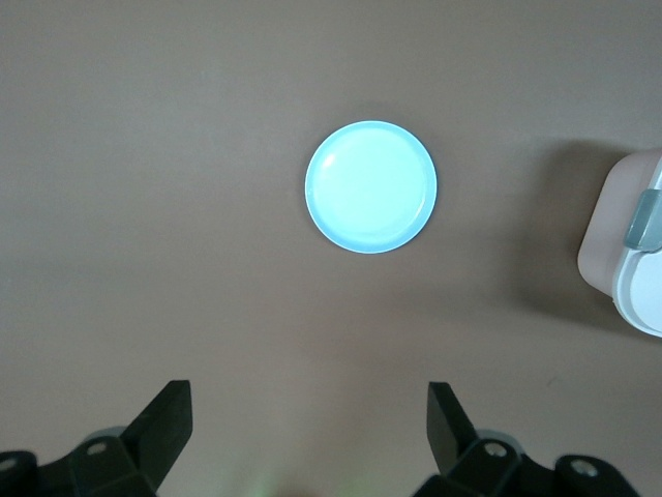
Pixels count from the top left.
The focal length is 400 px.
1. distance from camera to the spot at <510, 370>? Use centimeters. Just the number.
62.1
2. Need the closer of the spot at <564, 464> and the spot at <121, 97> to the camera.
spot at <564, 464>
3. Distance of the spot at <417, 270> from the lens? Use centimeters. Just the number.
60.3
